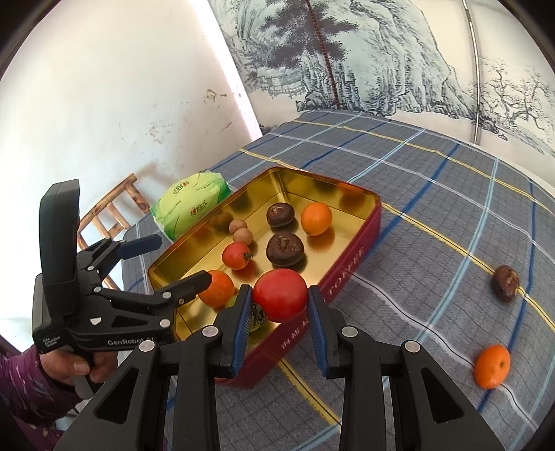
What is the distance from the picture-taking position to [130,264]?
329mm

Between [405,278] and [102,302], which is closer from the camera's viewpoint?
[102,302]

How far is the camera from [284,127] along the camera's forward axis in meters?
0.587

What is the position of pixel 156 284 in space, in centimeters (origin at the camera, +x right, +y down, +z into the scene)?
(-14.7, 6.0, 22.4)

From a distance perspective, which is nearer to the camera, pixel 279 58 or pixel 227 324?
pixel 227 324

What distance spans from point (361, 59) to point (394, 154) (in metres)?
0.409

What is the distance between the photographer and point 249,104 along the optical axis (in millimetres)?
934

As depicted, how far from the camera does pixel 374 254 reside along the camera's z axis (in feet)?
0.705

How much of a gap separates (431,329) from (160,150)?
1087 millimetres

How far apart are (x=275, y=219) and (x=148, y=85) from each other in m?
0.943

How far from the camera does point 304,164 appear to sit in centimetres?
38.7

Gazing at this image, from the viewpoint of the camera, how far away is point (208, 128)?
0.937 m

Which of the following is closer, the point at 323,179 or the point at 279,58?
the point at 323,179

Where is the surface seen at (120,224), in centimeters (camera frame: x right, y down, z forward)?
(-63.5, -4.2, 68.8)

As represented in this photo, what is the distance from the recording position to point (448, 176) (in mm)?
264

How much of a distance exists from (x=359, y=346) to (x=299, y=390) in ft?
0.379

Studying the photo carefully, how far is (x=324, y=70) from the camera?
1.866 ft
